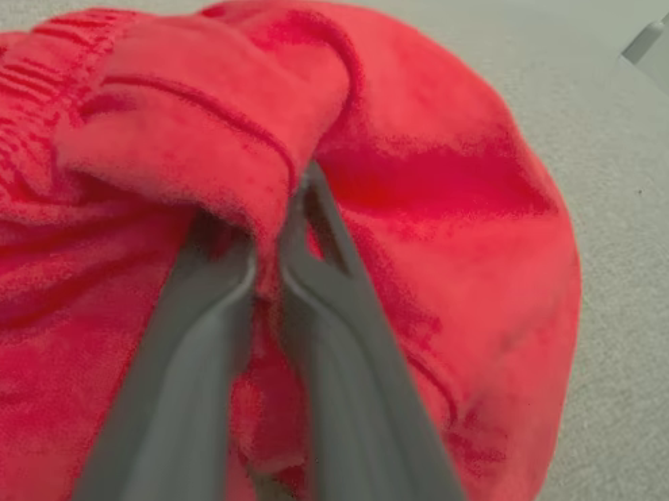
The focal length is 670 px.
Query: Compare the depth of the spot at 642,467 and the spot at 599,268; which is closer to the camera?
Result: the spot at 642,467
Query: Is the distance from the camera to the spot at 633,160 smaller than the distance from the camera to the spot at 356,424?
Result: no
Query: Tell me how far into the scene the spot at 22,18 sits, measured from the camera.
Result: 303 millimetres
